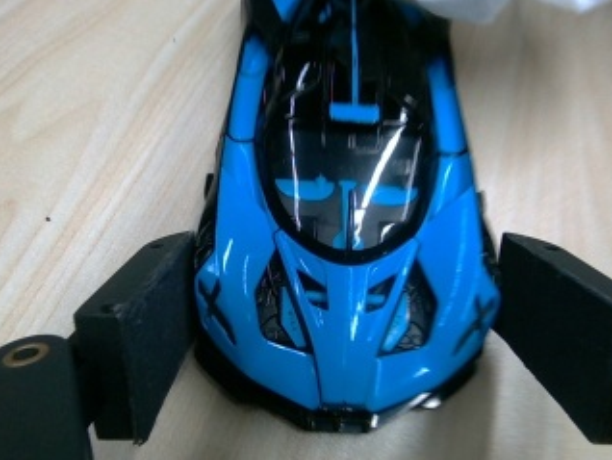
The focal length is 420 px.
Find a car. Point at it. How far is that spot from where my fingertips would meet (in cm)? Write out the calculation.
Where the fingertips would meet: pixel (345, 256), depth ~ 11.4 cm
Car: pixel (347, 293), depth ~ 7.8 cm
Ahead = object depth - fingertip depth = 7.8 - 11.4 = -3.6 cm
Right of the fingertips ~ -0.3 cm
Down from the fingertips ~ 0.5 cm
Total distance = sqrt(ahead**2 + right**2 + down**2) = sqrt((-3.6)**2 + (-0.3)**2 + 0.5**2) = 3.6 cm
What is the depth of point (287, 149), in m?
0.089
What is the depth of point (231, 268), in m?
0.080
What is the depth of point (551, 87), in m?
0.149
